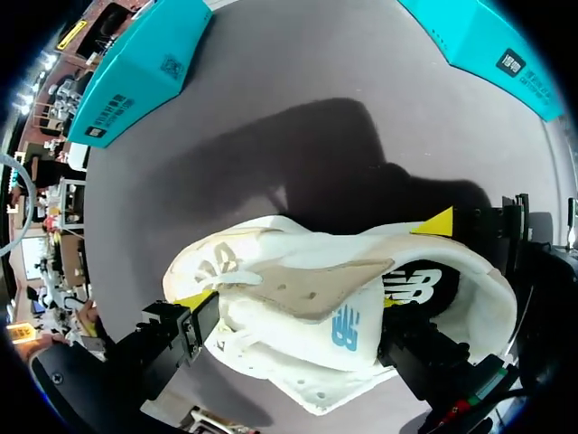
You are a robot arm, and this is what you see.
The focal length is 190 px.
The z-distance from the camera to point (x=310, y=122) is 17.2 centimeters.
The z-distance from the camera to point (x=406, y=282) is 11.6 centimeters.
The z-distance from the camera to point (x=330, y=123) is 16.7 centimeters.
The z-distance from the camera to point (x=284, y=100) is 17.9 centimeters.
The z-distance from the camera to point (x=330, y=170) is 16.9 centimeters.
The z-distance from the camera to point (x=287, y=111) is 17.8 centimeters.
